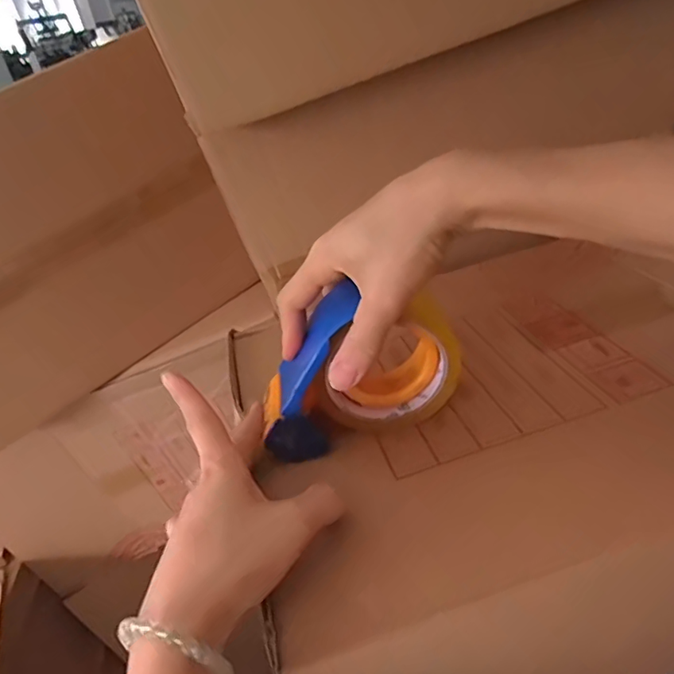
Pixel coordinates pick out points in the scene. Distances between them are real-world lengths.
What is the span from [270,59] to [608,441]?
42.9 cm

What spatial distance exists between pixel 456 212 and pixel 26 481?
81.7cm

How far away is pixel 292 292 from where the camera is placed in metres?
0.339

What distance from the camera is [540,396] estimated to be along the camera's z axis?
1.205 feet

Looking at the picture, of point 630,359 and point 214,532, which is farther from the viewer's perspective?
point 630,359

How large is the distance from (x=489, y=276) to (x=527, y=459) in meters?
0.231

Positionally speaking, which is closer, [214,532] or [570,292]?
[214,532]

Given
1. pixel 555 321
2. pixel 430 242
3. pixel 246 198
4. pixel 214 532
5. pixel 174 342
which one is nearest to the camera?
pixel 214 532

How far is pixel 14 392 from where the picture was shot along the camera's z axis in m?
0.689

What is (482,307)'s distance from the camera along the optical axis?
1.594 feet

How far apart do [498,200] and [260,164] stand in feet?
1.146

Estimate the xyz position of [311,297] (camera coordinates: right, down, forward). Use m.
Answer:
(-0.016, -0.025, 0.336)

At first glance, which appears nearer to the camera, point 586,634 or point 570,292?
point 586,634

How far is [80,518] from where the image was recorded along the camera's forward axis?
35.04 inches

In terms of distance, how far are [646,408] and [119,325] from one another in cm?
65.5

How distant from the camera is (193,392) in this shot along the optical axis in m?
0.343

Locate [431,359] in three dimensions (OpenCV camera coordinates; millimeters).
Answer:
(63, 15, 354)

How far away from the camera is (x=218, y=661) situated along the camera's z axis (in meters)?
0.233

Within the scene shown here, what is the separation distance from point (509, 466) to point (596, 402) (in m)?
0.078

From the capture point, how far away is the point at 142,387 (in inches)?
30.57

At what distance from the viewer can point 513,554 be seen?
290mm

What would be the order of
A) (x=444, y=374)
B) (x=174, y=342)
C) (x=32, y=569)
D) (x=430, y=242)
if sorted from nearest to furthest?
(x=430, y=242), (x=444, y=374), (x=174, y=342), (x=32, y=569)

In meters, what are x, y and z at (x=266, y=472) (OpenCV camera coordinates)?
(-0.049, 0.093, 0.364)
